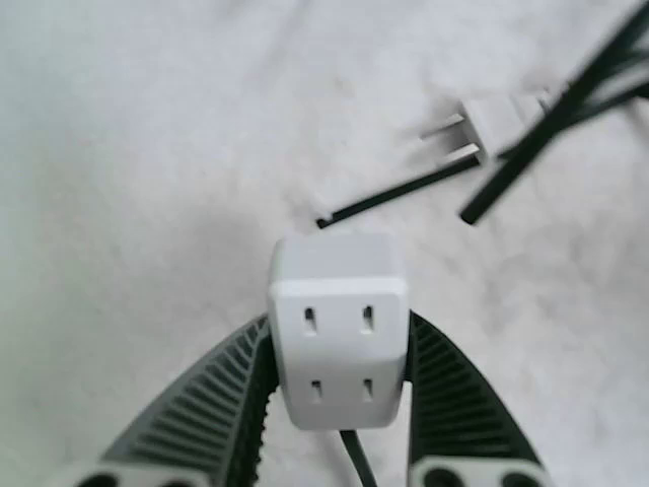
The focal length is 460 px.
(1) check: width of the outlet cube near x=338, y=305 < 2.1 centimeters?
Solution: No
